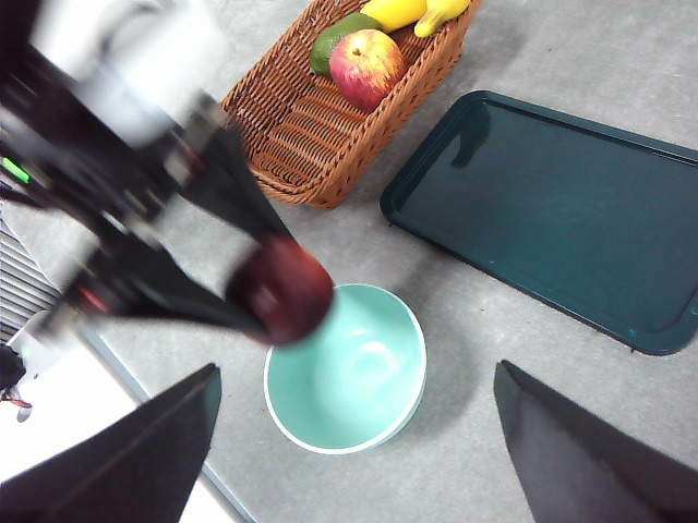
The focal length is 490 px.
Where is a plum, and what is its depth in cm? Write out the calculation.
Location: (286, 290)
Opposite edges: (251, 252), (314, 329)
Apparent span = √((314 - 251)² + (329 - 252)²) = 99 px
True span ≈ 4.9 cm
Distance from the camera = focal length × true span / apparent span = 490 × 4.9 / 99 = 24.3 cm
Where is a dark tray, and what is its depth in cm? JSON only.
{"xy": [555, 211], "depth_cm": 39.6}
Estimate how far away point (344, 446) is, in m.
0.327
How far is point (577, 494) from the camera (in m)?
0.085
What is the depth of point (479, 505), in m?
0.318
